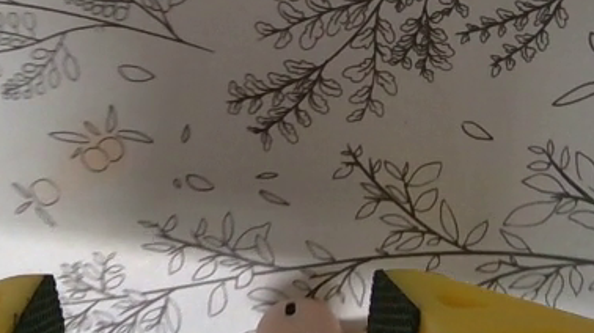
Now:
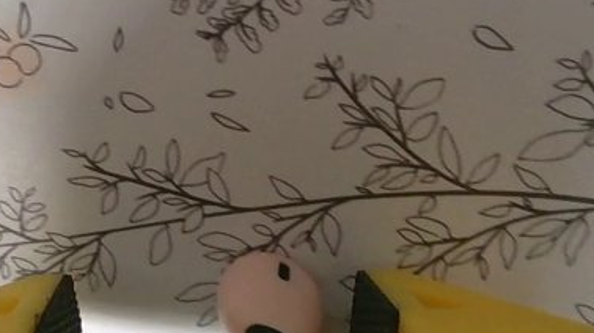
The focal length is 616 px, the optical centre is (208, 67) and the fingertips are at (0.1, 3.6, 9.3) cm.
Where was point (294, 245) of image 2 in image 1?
[327, 298]
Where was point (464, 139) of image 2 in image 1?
[459, 209]
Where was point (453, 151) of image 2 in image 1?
[451, 219]
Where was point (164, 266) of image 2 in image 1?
[220, 317]
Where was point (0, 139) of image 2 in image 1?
[88, 212]
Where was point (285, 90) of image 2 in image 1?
[317, 172]
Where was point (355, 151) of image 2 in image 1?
[374, 220]
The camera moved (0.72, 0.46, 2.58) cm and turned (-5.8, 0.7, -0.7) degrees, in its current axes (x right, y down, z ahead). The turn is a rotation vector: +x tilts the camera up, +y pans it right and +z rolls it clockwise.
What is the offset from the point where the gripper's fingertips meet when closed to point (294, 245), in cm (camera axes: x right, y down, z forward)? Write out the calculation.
In image 1: (327, 298)
Lens distortion: small
Corrected for the turn = (327, 298) rotated by (5.8, -0.7, 0.7) degrees = (313, 230)
Parallax in x = 313 − 294 = 19 px
Pixels from centre = 313 − 208 = 105 px
Depth = (focal length × move right − pixels from centre × move ahead) ÷ parallax = (616 × 0.72 − 105 × 2.58) ÷ 19 = (443.52 − 270.9) ÷ 19 = 172.62 ÷ 19 = 9.1 cm
Right of the camera = (x − centre x) × depth ÷ focal length = (294 − 208) × 9.1 ÷ 616 = 1.3 cm
Down from the camera = (y − centre y) × depth ÷ focal length = (245 − 67) × 9.1 ÷ 616 = 2.6 cm
From the fingertips = (right, down, depth) − fingertips = (1.3, 2.6, 9.1) − (0.1, 3.6, 9.3) = (1.2, -1.0, -0.2) cm
Between the fingers? yes
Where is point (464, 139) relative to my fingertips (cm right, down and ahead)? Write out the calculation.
In image 1: (459, 209)
Lens distortion: small
Corrected for the turn = (459, 209) rotated by (5.8, -0.7, 0.7) degrees = (444, 147)
Parallax in x = 444 − 464 = -20 px
Pixels from centre = 444 − 208 = 236 px
Depth = (focal length × move right − pixels from centre × move ahead) ÷ parallax = (616 × 0.72 − 236 × 2.58) ÷ (-20) = (443.52 − 608.88) ÷ (-20) = -165.36 ÷ (-20) = 8.3 cm
Right of the camera = (x − centre x) × depth ÷ focal length = (464 − 208) × 8.3 ÷ 616 = 3.4 cm
Down from the camera = (y − centre y) × depth ÷ focal length = (139 − 67) × 8.3 ÷ 616 = 1.0 cm
From the fingertips = (right, down, depth) − fingertips = (3.4, 1.0, 8.3) − (0.1, 3.6, 9.3) = (3.3, -2.6, -1.0) cm
Between the fingers? no
